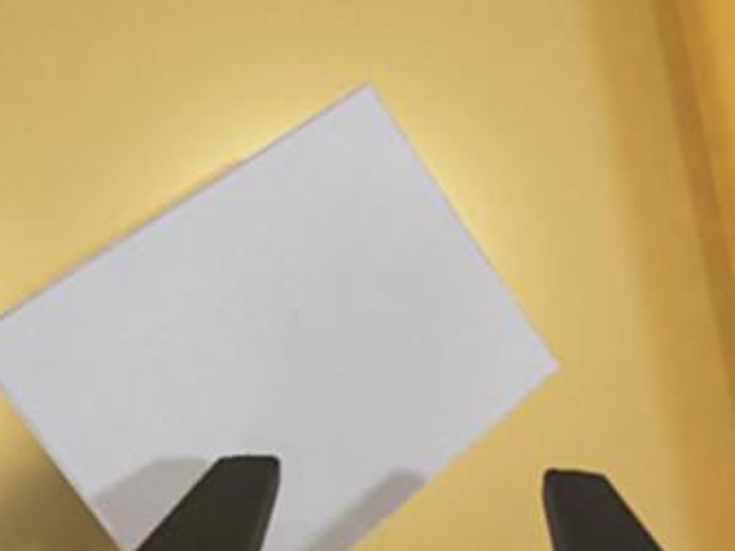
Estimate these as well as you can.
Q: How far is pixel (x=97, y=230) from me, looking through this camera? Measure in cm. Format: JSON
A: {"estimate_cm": 17.2}
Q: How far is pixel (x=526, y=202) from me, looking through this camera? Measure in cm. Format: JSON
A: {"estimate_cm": 20.0}
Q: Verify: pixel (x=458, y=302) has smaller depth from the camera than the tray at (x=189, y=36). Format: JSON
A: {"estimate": true}
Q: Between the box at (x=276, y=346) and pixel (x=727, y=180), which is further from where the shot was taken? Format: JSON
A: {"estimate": "pixel (x=727, y=180)"}
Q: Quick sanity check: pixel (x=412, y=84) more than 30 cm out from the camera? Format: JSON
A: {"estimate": false}
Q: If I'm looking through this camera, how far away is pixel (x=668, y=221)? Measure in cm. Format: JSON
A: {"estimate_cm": 21.2}
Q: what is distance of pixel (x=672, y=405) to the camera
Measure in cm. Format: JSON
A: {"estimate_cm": 20.7}
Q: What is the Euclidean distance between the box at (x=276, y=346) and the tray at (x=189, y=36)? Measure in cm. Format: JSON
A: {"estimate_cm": 8.1}
